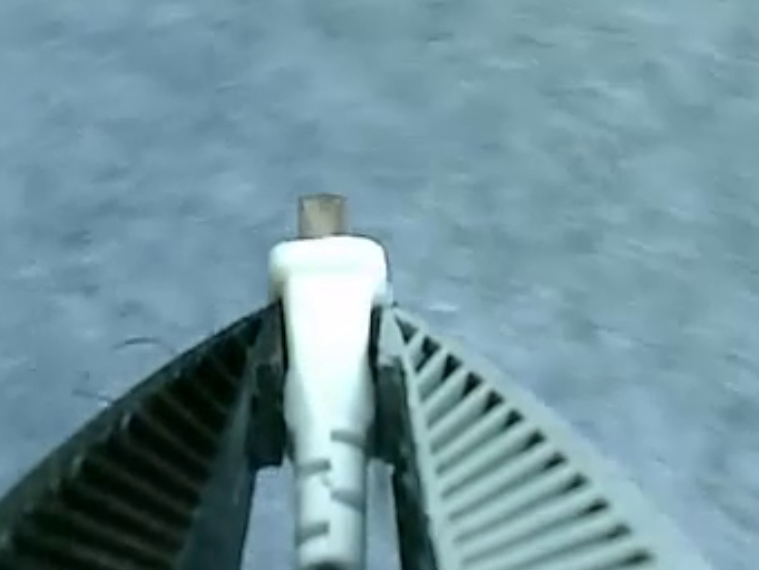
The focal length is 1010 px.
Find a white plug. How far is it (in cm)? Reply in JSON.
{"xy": [329, 280], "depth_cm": 12.9}
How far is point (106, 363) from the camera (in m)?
0.177
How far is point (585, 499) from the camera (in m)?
0.092
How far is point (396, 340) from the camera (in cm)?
12.0
